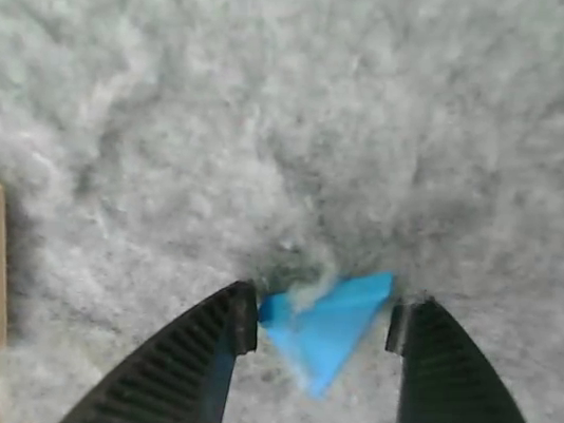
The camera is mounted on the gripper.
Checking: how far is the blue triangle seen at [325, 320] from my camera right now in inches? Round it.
5 inches.

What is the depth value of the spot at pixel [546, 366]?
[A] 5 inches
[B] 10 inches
[A] 5 inches

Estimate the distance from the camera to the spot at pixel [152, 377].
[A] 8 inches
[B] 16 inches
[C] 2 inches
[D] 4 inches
[D] 4 inches

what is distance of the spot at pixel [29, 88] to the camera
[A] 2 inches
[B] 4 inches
[B] 4 inches

